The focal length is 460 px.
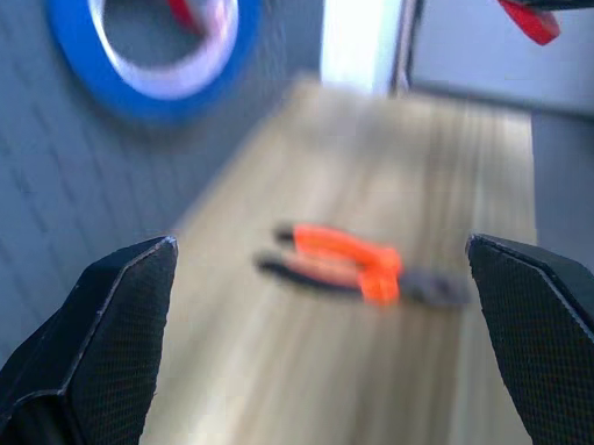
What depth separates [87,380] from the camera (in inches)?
2.43

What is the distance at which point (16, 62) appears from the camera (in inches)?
8.85

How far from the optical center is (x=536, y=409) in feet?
0.258

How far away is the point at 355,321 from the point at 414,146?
23.9 centimetres

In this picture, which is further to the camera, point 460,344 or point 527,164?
point 527,164

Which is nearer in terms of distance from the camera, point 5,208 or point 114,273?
point 114,273

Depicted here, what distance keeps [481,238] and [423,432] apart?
0.215m

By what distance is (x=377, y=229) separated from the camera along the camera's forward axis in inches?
15.72

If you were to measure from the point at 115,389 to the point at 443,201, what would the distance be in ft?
1.312

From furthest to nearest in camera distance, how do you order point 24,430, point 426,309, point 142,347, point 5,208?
point 426,309
point 5,208
point 142,347
point 24,430

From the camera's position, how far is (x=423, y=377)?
0.993ft

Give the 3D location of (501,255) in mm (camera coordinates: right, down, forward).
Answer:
(40, 6, 92)

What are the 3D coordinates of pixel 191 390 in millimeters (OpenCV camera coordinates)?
(-67, 107, 291)

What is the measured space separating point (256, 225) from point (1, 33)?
235mm

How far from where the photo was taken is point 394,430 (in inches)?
10.94

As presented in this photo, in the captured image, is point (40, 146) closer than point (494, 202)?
Yes

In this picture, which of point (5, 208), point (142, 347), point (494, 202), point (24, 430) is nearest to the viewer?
point (24, 430)

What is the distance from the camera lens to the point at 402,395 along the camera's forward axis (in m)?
0.293

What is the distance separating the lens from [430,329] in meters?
0.329

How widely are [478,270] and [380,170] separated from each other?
367 mm

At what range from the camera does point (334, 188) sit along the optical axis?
0.439 metres

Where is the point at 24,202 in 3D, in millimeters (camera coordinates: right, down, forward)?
(-157, -11, 258)

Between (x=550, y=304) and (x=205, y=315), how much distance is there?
28.4cm
